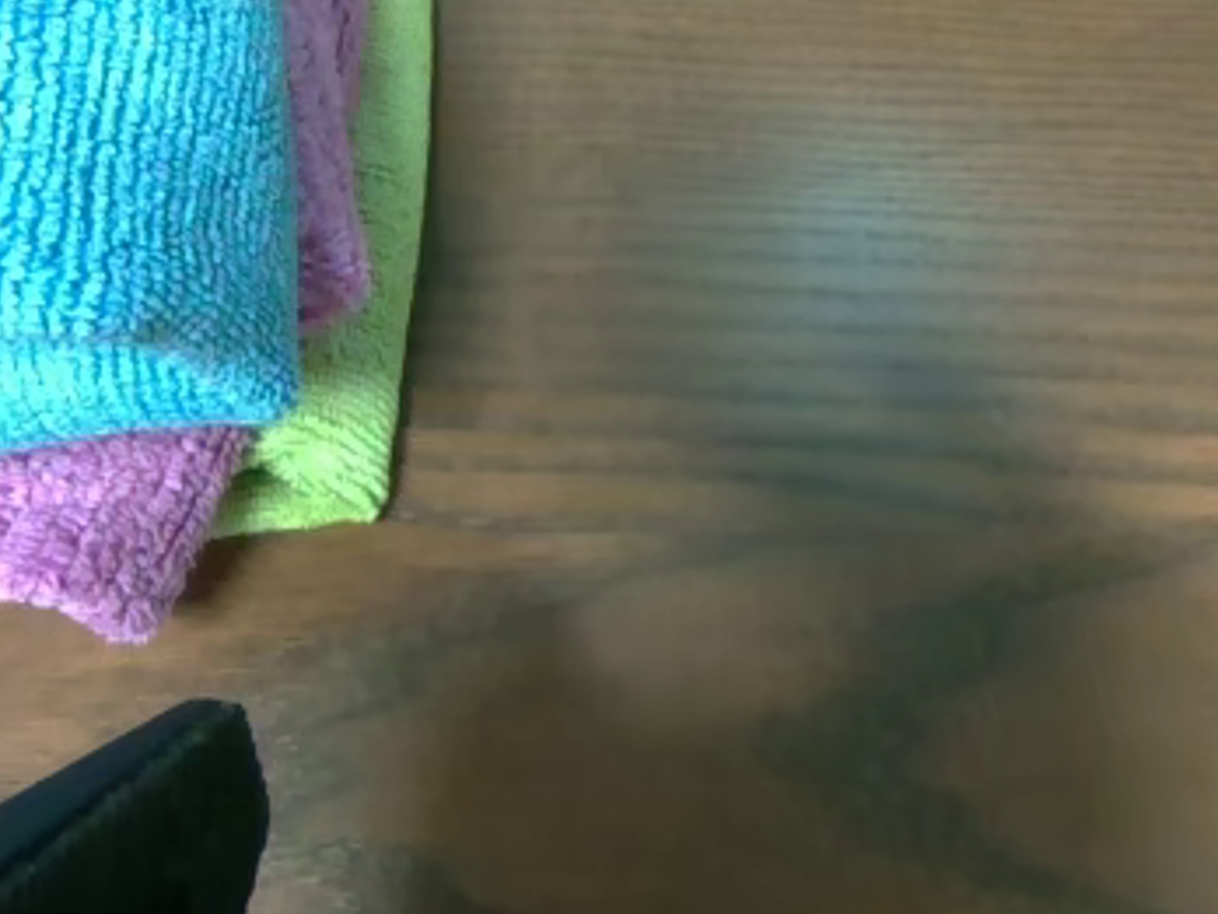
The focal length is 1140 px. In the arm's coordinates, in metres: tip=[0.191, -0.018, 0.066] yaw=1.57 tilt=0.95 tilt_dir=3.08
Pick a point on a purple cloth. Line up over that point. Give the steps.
Purple cloth: pixel (64, 530)
Going straight down, the gripper lands at: (703, 835)
Error right in the picture: about -0.083 m
Error up in the picture: about 0.031 m
Picture right, in the arm's axes = (cos(yaw), sin(yaw)) = (cos(1.57), sin(1.57)) = (0.001, 1.000)
Picture up, in the arm's axes = (-sin(yaw), cos(yaw)) = (-1.000, 0.001)
Move = error right * picture right + error up * picture up = -0.083 * (0.001, 1.000) + 0.031 * (-1.000, 0.001) = (-0.031, -0.083) m
Target = tip + move = (0.191, -0.018) + (-0.031, -0.083) = (0.160, -0.101) m
Length of the move = sqrt((-0.031)^2 + (-0.083)^2) = 0.089 m
Lined up to begin with (within 0.02 m)? 0.089 >= 0.02, so no
